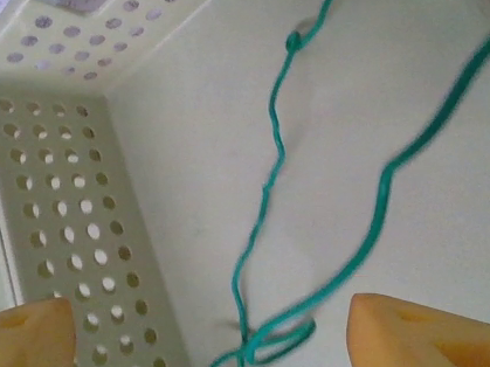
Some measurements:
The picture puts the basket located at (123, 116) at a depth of 28.0 cm.
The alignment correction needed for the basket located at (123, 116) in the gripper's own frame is 5.0 cm left and 3.0 cm down.
